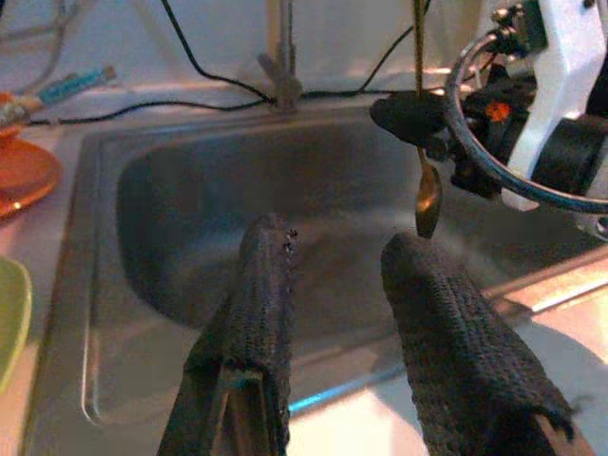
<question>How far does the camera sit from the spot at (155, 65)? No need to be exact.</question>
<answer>roughly 46cm</answer>
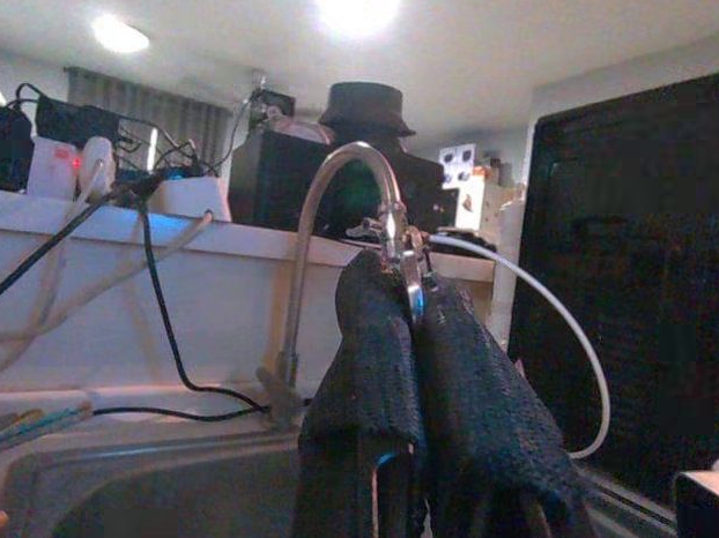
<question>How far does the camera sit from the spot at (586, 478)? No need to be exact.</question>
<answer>roughly 51cm</answer>
